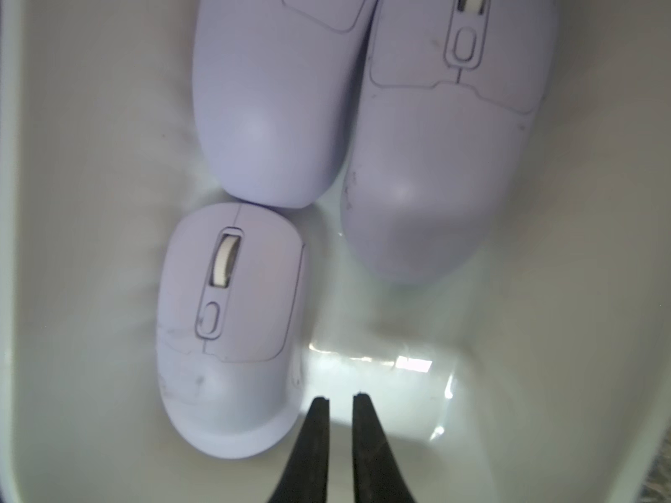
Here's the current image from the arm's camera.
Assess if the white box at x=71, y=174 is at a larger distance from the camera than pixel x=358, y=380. no
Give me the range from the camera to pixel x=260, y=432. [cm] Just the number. 12.0
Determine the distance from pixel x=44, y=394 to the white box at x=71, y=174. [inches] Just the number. 2.5
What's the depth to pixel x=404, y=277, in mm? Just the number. 110
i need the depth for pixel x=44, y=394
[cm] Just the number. 8.9
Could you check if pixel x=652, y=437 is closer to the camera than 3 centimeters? no
